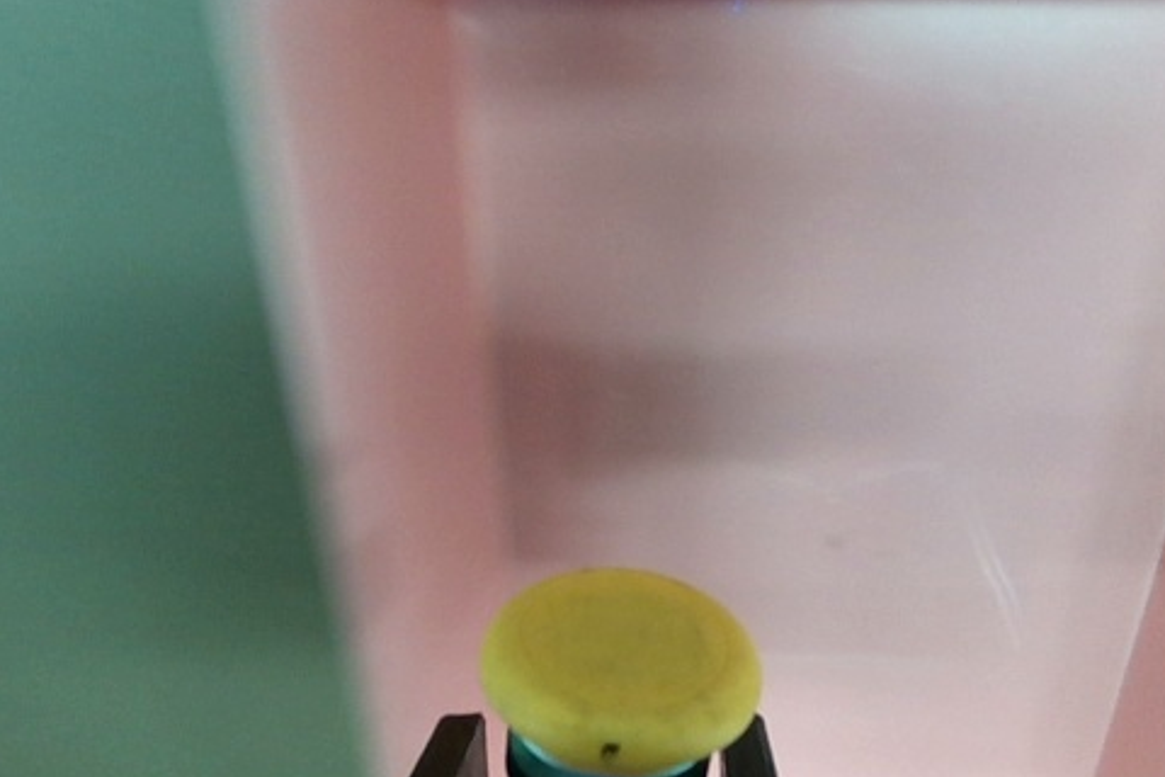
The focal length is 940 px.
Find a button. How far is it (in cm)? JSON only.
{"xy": [617, 685], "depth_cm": 12.9}
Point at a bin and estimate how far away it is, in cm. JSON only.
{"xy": [389, 630], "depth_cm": 23.5}
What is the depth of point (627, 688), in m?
0.13
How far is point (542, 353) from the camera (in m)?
0.30
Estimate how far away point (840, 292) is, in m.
0.28
